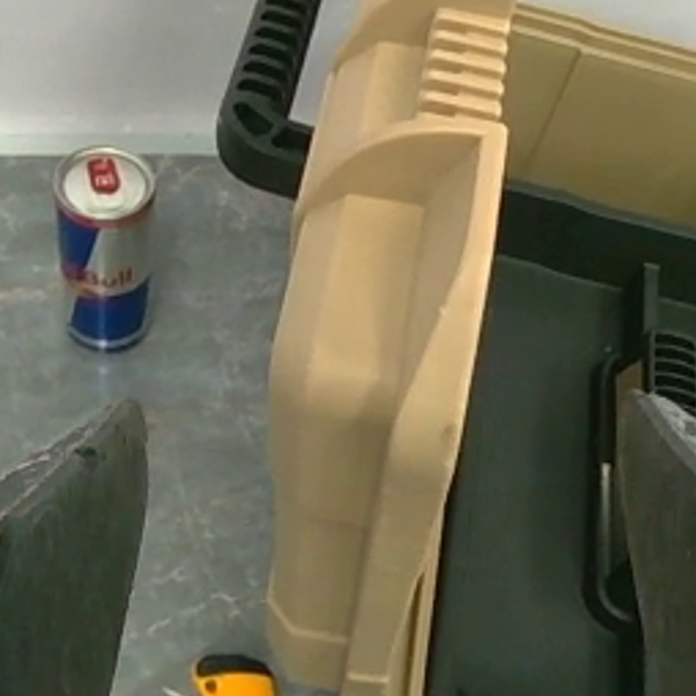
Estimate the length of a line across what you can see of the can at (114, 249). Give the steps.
Real size ≈ 4.6 cm
Edge pixels: (61, 249), (149, 249)
Apparent size = 149 − 61 = 88 px
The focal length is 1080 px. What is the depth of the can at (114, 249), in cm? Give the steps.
Depth = focal length × real size ÷ apparent size = 1080 × 4.6 ÷ 88 = 56.5 cm
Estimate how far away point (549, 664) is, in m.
0.470
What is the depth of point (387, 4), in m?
0.277
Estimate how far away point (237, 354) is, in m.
0.677
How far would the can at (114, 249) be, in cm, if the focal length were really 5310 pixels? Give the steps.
Depth = focal length × real size ÷ apparent size = 5310 × 4.6 ÷ 88 = 277.6 cm
